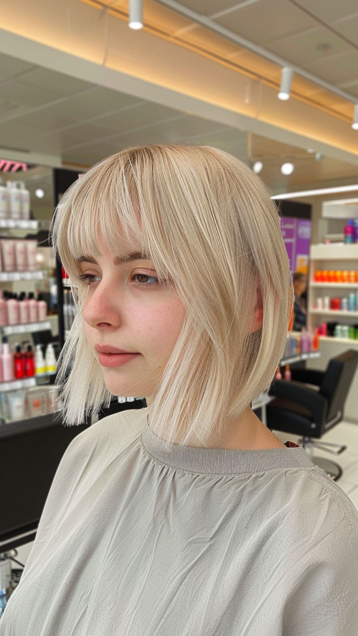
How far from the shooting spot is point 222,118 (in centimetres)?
342

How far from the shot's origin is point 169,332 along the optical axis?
2.05ft

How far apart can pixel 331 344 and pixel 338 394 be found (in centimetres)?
152

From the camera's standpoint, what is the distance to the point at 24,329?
2891 millimetres

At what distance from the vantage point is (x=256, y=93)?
11.9 ft

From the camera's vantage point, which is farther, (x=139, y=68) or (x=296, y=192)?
(x=296, y=192)

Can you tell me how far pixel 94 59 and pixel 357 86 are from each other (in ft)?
6.51

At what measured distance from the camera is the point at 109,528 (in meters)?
0.77

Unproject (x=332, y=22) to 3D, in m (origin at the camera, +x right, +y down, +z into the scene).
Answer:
(0.83, -1.60, 2.52)

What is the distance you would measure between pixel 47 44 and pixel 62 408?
7.10 feet

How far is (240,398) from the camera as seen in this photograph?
2.26 ft

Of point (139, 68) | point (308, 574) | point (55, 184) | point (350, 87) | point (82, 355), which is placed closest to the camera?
point (308, 574)

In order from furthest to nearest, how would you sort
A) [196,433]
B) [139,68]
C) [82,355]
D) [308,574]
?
[139,68] → [82,355] → [196,433] → [308,574]

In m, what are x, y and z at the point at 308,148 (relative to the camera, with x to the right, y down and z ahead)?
(1.04, -1.36, 3.73)

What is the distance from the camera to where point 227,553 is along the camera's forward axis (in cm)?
63

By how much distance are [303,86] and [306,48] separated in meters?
0.78

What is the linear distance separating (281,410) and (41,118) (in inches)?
110

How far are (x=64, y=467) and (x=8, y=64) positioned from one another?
225 centimetres

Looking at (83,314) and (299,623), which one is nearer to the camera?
(299,623)

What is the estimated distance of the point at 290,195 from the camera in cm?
368

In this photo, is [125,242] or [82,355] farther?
[82,355]

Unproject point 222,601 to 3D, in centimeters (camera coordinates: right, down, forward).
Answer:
(6, 36, 59)

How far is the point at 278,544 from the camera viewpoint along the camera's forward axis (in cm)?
59
